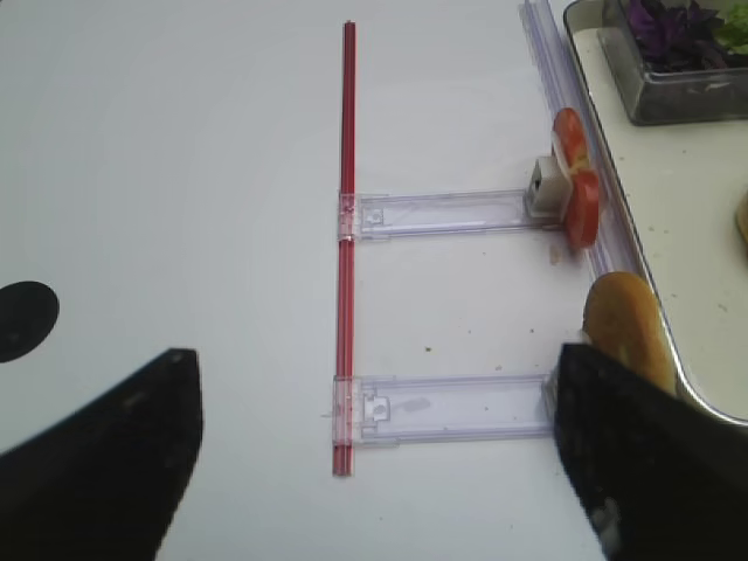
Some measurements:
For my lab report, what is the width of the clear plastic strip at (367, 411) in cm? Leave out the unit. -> 3.5
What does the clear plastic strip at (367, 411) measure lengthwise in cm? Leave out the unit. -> 12.1
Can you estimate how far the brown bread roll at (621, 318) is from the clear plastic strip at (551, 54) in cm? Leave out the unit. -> 29.8
